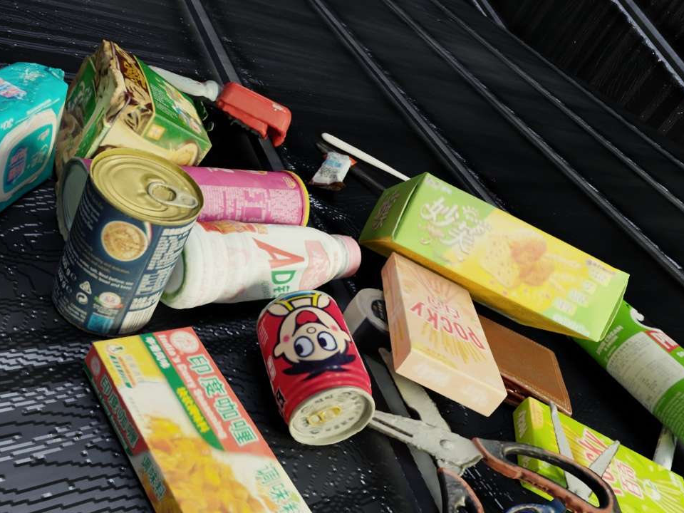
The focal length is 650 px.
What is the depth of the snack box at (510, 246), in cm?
63.7
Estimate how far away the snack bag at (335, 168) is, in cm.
79.2
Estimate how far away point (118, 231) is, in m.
0.41
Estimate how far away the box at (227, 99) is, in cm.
71.7
